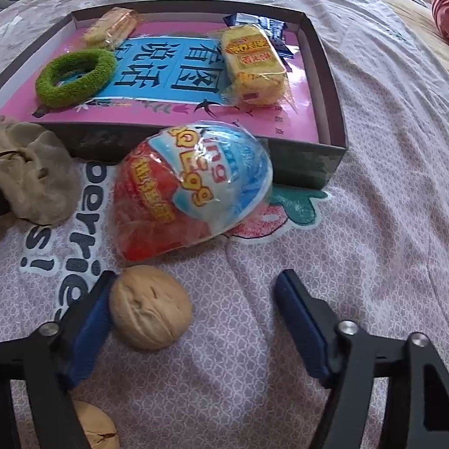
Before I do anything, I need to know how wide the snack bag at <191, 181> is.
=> 0.048 meters
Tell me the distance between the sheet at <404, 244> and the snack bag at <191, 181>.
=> 0.127 meters
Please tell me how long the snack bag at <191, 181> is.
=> 0.070 meters
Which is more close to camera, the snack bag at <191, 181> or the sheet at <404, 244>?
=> The snack bag
